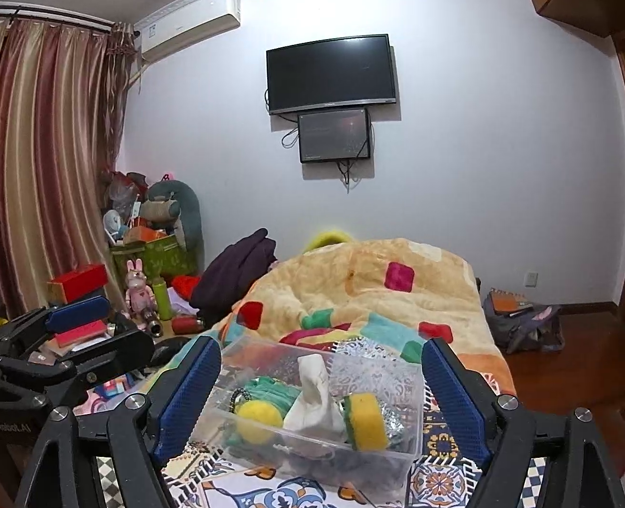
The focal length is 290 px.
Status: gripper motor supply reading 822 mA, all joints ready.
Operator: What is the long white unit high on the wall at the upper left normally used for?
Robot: Cooling or heating the room
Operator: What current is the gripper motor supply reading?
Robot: The gripper motor supply is reading 822 mA.
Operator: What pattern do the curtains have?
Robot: Vertical stripes
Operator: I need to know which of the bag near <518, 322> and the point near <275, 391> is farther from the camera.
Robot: The bag
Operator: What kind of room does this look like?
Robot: A bedroom
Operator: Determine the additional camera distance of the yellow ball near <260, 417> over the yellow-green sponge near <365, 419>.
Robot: Approx. 5.8 centimetres
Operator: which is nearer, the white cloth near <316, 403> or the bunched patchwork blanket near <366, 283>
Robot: The white cloth
